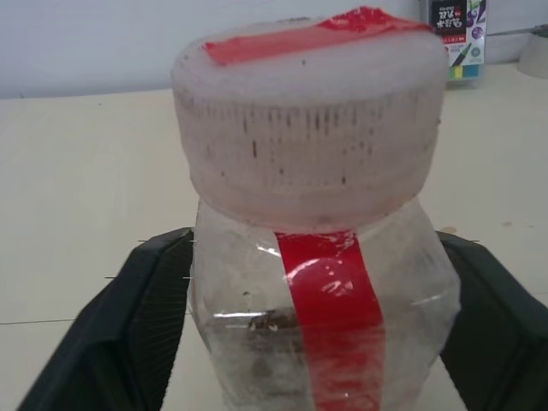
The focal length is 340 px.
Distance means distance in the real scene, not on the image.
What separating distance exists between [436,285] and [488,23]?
54.5cm

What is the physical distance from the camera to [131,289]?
0.065 metres

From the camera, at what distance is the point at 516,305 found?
63mm

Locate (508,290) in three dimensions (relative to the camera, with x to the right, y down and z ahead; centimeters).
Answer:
(4.5, 1.6, 6.5)

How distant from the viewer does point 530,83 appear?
1.419ft

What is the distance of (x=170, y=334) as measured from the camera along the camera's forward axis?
7.7 cm

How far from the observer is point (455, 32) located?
41.0 centimetres

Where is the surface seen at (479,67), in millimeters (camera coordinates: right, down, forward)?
(254, -175, 417)

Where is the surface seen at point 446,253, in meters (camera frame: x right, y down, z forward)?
(0.039, 0.010, 0.077)

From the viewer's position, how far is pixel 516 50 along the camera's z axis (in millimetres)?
481

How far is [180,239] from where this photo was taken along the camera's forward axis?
0.085 meters

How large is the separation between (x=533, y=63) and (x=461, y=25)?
125mm

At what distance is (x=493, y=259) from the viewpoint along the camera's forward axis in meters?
0.072

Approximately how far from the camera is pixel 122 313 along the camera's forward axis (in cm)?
6.0
